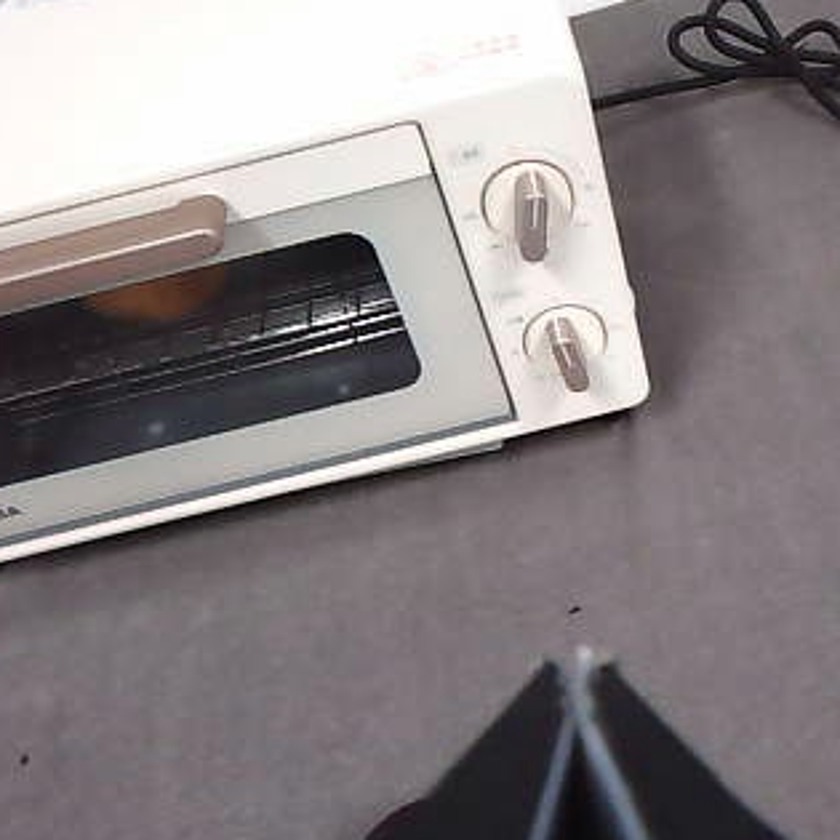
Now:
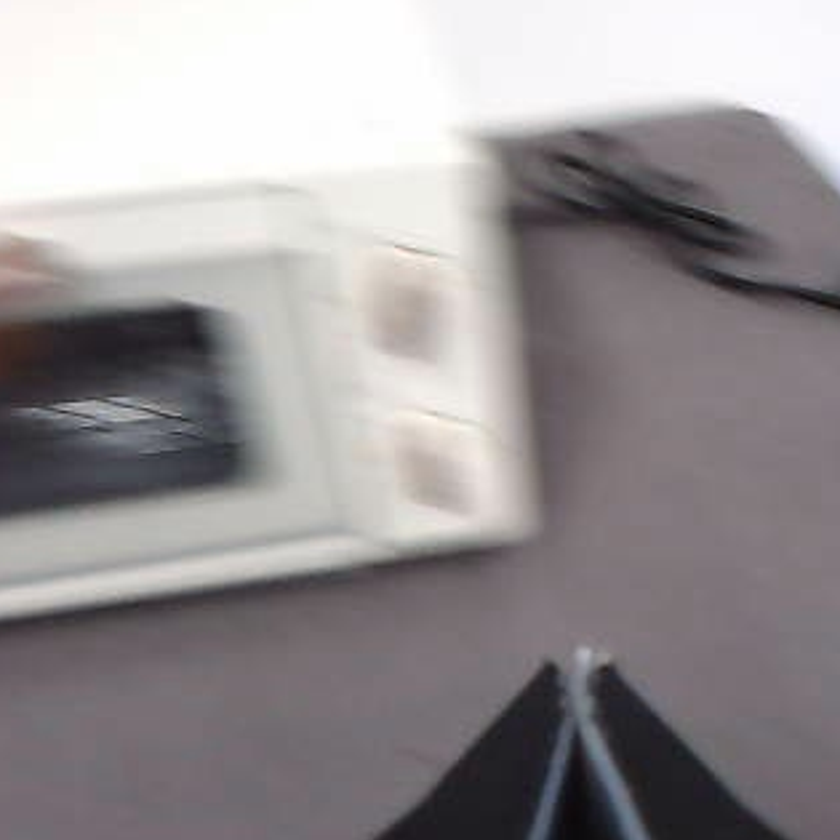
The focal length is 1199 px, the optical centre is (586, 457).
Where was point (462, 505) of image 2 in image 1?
[598, 386]
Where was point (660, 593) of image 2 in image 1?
[799, 449]
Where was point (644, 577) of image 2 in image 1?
[784, 435]
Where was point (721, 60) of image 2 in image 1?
out of view
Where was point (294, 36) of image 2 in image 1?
out of view
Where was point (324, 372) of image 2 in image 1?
[471, 279]
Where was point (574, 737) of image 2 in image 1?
on the gripper
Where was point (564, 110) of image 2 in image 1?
out of view
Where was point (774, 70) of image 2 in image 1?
out of view
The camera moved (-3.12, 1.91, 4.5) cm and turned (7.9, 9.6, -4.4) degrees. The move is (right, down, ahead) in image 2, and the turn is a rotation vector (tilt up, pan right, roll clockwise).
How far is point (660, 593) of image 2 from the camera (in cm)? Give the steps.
In image 1: (799, 449)
Lens distortion: small
With the camera's turn undone = (799, 449) rotated by (-7.9, -9.6, 4.4) degrees = (590, 623)
Disparity in x = 590 − 660 = -70 px
Pixels from centre = 590 − 586 = 4 px
Depth = (focal length × move right − pixels from centre × move ahead) ÷ disparity = (1199 × (-3.12) − 4 × 4.5) ÷ (-70) = (-3740.88 − 18) ÷ (-70) = -3758.88 ÷ (-70) = 53.7 cm
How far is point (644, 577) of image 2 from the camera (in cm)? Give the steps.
In image 1: (784, 435)
Lens distortion: small
With the camera's turn undone = (784, 435) rotated by (-7.9, -9.6, 4.4) degrees = (577, 608)
Disparity in x = 577 − 644 = -67 px
Pixels from centre = 577 − 586 = -9 px
Depth = (focal length × move right − pixels from centre × move ahead) ÷ disparity = (1199 × (-3.12) − (-9) × 4.5) ÷ (-67) = (-3740.88 − (-40.5)) ÷ (-67) = -3700.38 ÷ (-67) = 55.2 cm
